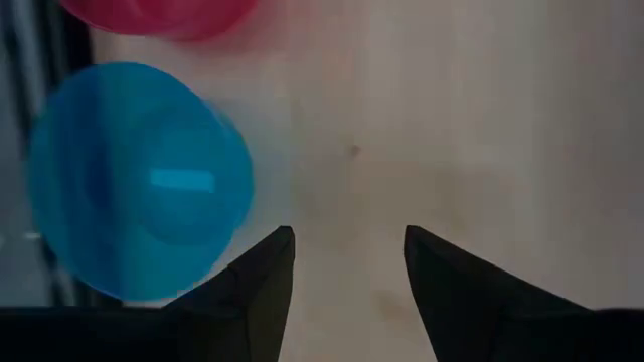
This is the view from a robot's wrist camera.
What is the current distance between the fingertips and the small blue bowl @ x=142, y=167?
14.8 cm
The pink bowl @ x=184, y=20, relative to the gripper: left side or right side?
left
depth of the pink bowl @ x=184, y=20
17.8 cm
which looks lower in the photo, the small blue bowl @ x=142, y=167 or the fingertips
the fingertips
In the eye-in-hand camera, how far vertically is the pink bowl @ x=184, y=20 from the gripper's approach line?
up: 8.0 cm
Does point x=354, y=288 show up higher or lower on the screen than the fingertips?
lower
